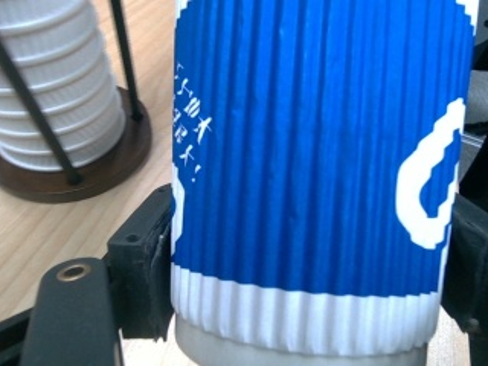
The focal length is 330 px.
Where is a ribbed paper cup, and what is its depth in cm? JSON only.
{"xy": [321, 84], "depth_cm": 5.3}
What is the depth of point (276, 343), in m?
0.057
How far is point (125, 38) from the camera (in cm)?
19.1
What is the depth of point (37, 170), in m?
0.200
